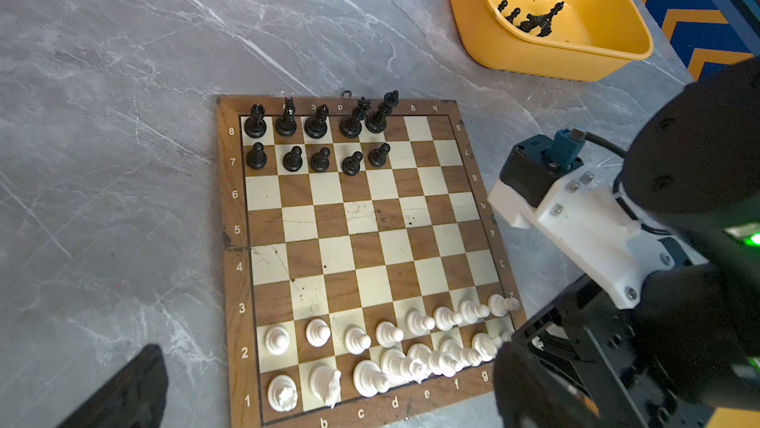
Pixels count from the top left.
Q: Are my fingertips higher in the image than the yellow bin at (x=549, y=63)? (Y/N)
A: N
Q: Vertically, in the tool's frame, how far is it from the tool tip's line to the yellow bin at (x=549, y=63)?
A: Up 0.001 m
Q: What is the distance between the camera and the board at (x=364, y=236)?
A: 0.281 m
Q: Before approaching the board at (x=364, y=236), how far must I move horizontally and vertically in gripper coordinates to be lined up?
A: Right 0.029 m; down 0.088 m
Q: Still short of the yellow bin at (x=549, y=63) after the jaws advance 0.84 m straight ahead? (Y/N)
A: N
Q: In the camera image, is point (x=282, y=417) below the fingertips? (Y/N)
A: Y
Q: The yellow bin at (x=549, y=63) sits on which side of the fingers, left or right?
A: Right
